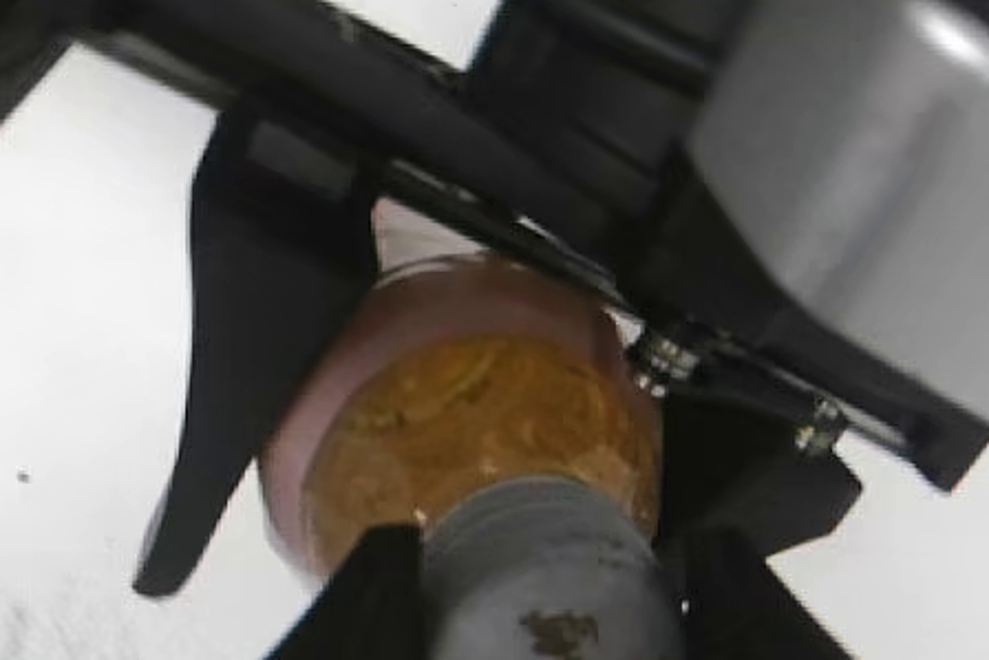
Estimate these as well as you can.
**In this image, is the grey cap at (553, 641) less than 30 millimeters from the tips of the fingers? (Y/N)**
Y

